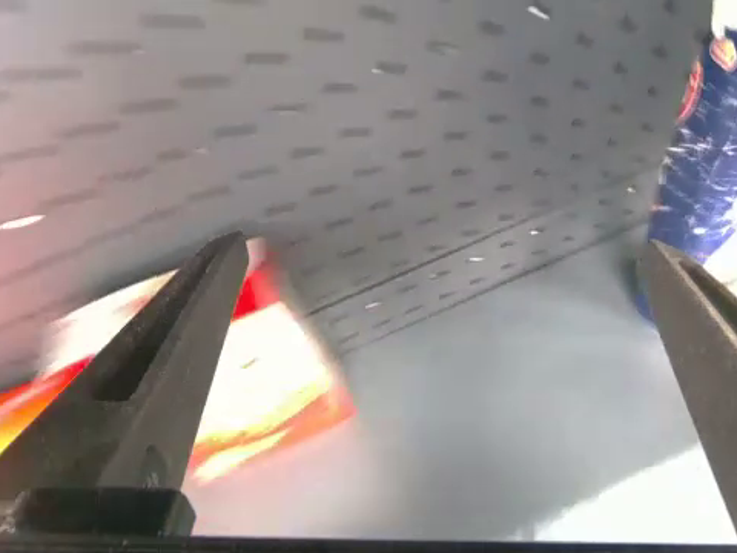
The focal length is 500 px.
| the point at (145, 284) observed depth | 10.3 in |
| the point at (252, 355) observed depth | 10.1 in |
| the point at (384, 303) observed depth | 13.3 in |
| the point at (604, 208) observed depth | 13.4 in |
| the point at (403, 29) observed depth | 8.5 in |
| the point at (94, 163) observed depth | 8.5 in |
